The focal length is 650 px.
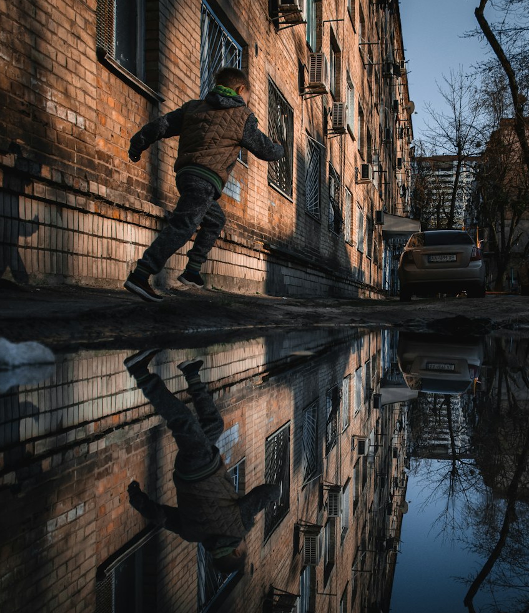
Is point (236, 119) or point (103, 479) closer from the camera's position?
point (103, 479)

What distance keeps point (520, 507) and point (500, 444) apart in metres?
0.48

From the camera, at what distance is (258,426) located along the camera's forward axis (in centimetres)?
177

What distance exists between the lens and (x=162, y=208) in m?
6.47

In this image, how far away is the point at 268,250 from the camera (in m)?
10.0

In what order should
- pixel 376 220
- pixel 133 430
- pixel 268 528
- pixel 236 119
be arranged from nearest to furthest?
pixel 268 528, pixel 133 430, pixel 236 119, pixel 376 220

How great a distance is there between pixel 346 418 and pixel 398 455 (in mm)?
449

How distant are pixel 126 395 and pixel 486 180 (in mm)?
28455

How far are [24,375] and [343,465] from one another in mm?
1374

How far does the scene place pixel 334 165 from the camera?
16.8 meters

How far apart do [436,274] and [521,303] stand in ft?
13.3

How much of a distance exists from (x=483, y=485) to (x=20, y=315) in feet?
8.78

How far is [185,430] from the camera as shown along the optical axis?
1635mm

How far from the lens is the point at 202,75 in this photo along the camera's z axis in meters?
7.98

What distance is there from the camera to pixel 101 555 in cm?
87

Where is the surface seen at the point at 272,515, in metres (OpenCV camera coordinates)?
(0.01, 0.36, 1.12)

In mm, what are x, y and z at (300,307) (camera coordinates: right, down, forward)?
(443, 8, 8102)

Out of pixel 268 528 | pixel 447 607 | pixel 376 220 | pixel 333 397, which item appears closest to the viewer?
pixel 447 607

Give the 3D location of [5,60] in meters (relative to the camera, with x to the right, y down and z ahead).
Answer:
(-1.68, -1.60, 4.33)

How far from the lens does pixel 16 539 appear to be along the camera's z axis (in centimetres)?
89

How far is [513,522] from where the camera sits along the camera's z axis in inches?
38.8

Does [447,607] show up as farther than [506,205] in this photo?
No

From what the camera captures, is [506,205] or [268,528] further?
[506,205]
